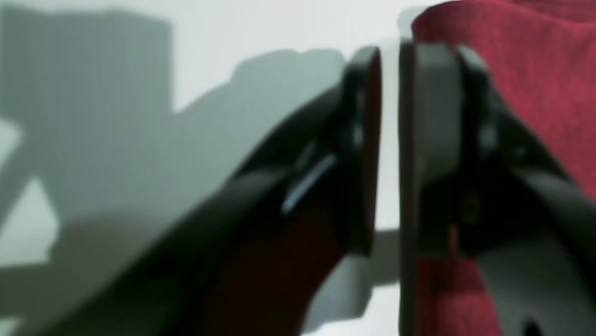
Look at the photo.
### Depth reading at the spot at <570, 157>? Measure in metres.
0.167m.

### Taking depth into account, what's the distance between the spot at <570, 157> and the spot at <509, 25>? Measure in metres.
0.055m.

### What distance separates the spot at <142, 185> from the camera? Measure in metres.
0.161m.

